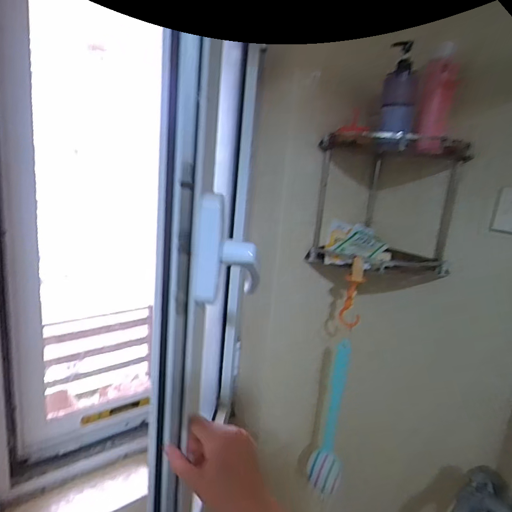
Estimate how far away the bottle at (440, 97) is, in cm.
76.2
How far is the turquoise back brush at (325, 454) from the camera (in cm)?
84.4
